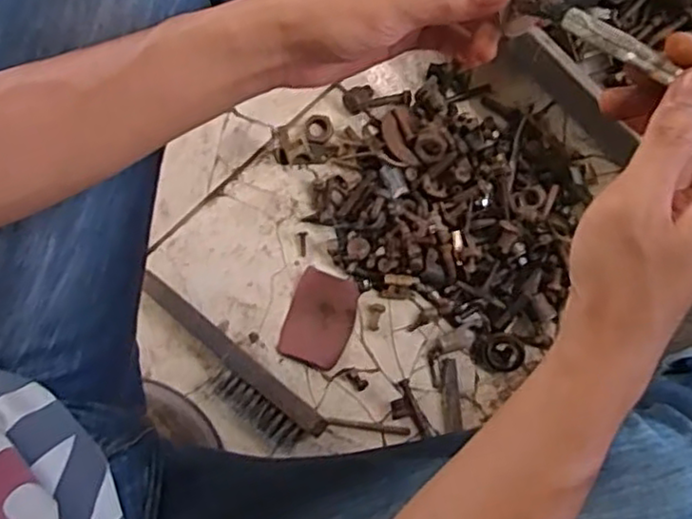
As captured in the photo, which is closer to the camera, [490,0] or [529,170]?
[490,0]

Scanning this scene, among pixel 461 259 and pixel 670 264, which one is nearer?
pixel 670 264

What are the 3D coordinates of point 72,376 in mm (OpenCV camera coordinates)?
(-187, 80, 473)

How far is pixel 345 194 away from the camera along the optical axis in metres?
0.767

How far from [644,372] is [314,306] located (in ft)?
1.626

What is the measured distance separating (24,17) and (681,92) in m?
0.330

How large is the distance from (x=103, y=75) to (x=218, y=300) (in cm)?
43.7

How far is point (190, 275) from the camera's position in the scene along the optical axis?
764 mm

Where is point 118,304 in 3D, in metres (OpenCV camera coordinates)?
(-0.162, 0.032, 0.494)

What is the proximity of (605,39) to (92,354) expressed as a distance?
0.378 metres

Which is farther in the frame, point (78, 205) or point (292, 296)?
point (292, 296)

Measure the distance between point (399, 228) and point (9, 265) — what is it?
0.433m

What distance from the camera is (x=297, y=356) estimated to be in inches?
29.38

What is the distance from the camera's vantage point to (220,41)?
34.3cm

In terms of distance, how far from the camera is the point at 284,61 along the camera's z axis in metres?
0.351

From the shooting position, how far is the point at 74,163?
35.2 centimetres

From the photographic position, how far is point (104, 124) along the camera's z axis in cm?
34.6

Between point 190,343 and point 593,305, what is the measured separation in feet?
1.745

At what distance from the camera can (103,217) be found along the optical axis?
1.444 ft

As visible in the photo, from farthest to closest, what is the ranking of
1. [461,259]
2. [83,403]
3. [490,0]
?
[461,259] > [83,403] > [490,0]

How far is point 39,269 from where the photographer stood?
1.380ft

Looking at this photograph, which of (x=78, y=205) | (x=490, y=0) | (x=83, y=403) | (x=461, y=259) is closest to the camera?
(x=490, y=0)

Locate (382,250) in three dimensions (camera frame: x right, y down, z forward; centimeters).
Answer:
(4.0, -1.0, 75.0)
